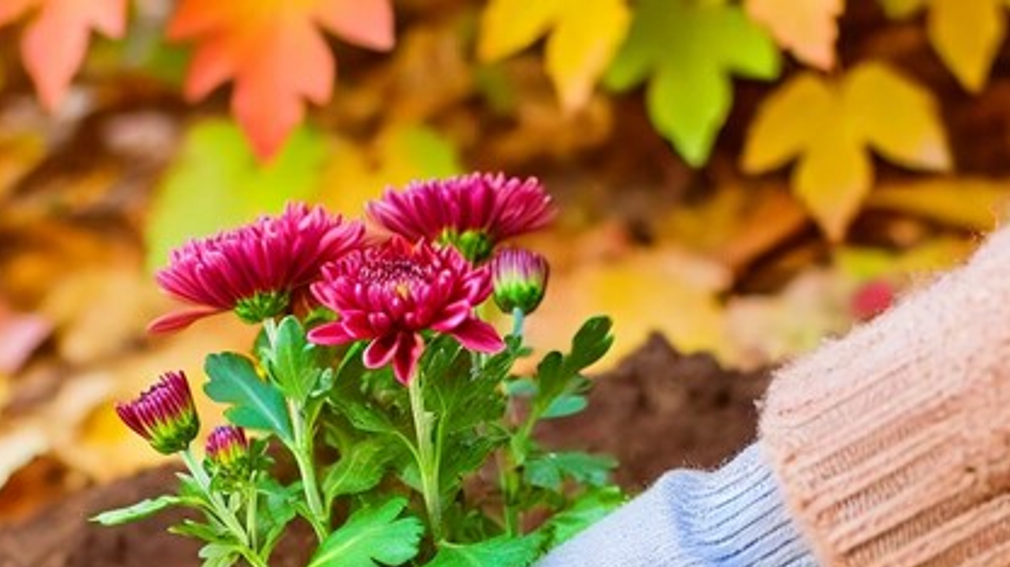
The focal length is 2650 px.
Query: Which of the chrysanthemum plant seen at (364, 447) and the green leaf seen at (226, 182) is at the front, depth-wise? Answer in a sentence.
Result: Between the chrysanthemum plant seen at (364, 447) and the green leaf seen at (226, 182), the one that comes first in depth is the chrysanthemum plant.
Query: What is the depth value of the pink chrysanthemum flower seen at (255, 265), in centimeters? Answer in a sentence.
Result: In this image, the depth of the pink chrysanthemum flower seen at (255, 265) is roughly 77.5 cm.
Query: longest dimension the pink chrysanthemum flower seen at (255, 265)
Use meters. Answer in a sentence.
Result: The overall length of the pink chrysanthemum flower seen at (255, 265) works out to 0.070 m.
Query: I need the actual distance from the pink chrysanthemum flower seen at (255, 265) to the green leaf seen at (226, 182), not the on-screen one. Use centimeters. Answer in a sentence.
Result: The green leaf seen at (226, 182) lies at a distance from the pink chrysanthemum flower seen at (255, 265) of about 52.1 cm.
